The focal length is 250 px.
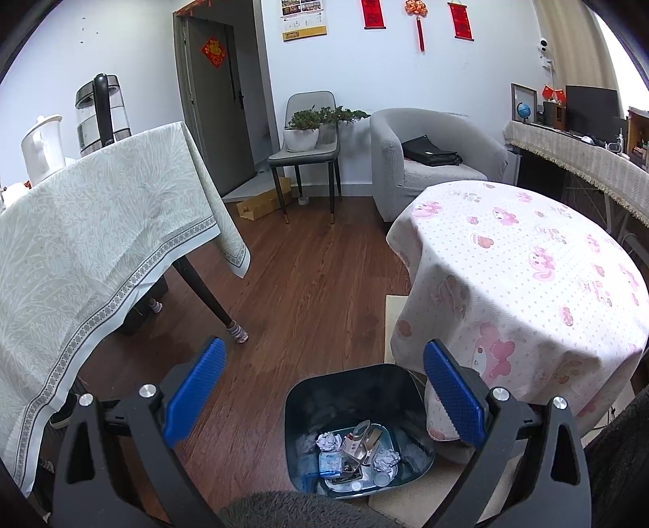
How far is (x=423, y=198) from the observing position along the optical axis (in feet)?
1.270

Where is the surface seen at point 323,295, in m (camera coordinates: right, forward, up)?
(0.005, 0.986, -0.107)

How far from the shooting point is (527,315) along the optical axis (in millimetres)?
165

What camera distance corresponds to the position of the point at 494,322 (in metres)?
0.182

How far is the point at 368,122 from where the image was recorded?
1487 mm

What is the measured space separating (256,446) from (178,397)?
2.122 feet

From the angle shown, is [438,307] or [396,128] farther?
[396,128]

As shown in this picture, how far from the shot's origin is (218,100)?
75.65 inches

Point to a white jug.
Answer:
[43, 148]

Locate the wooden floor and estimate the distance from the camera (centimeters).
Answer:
(316,293), 100.6 centimeters

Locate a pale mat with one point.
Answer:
(396,309)

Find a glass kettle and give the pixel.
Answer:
(104,114)

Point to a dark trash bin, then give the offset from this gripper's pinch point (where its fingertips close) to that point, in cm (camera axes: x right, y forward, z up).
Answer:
[357, 431], offset (8.8, 39.0, -36.7)

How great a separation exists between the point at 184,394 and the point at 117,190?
0.422 metres

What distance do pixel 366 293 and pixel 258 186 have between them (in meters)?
1.852

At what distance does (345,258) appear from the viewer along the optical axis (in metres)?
1.182

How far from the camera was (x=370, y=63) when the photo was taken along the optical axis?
122.1 cm

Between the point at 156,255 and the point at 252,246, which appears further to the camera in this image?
the point at 252,246

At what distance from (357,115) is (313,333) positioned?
1.282 m

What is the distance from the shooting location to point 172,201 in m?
0.432

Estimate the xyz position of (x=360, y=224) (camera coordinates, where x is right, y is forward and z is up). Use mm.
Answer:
(226, 1440, 261)

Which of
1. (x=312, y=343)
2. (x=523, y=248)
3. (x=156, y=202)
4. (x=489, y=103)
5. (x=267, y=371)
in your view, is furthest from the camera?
(x=489, y=103)
